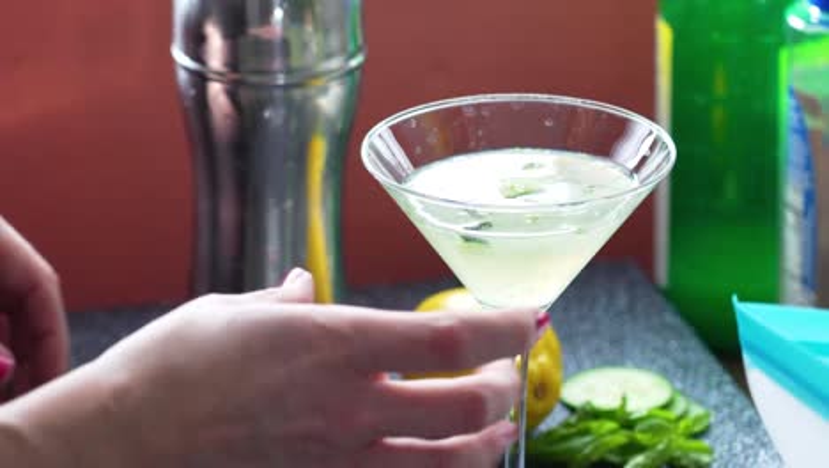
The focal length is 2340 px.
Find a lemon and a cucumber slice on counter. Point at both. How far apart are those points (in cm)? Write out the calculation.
Lemon: at (537, 366), depth ≈ 96.4 cm
Cucumber slice on counter: at (617, 389), depth ≈ 102.1 cm
Difference across the image ≈ 4.0 cm
Depth difference = 102.1 − 96.4 = 5.7 cm
Distance = √(difference across the image² + depth difference²) = √(4.0² + 5.7²) = 7.0 cm
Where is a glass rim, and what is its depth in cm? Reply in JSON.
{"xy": [519, 100], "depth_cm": 87.4}
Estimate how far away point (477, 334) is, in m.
0.725
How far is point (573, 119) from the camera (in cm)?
87.1
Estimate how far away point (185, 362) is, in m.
0.733
